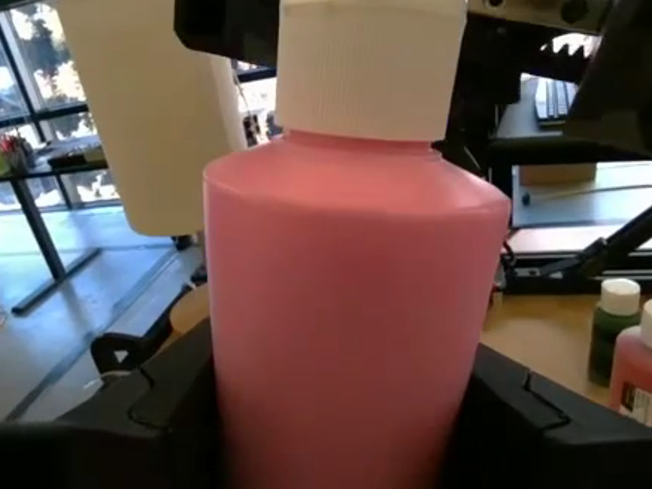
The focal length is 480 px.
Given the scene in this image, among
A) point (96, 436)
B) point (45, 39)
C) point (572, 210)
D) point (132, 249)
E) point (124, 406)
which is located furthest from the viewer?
point (45, 39)

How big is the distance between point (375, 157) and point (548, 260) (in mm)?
631

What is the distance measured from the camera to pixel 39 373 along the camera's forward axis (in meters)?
1.988

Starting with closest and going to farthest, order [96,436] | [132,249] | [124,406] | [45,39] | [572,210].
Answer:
[96,436]
[124,406]
[572,210]
[132,249]
[45,39]

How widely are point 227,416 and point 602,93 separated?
0.119 meters

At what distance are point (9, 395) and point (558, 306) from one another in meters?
2.111

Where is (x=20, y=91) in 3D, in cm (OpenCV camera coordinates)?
(-238.9, -119.8, 350.9)

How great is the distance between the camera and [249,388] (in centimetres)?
6.9

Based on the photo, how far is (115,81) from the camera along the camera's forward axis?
0.453m

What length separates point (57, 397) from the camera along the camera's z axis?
1832mm

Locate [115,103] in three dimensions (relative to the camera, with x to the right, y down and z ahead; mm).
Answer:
(-212, -142, 464)

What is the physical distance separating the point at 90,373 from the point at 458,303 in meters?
2.212

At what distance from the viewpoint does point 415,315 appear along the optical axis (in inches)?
2.45

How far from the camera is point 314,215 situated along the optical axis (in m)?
0.057

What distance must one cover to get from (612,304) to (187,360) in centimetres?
44.5

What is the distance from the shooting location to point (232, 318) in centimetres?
6.7

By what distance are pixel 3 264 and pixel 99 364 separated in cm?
317.9

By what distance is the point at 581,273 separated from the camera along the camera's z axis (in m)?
0.589

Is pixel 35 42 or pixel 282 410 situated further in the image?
pixel 35 42

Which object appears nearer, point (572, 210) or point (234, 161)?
point (234, 161)

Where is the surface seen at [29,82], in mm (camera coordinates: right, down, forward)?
(-2294, -1255, 3480)

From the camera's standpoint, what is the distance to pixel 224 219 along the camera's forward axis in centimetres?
6.4

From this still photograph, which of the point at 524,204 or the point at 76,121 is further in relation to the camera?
the point at 76,121
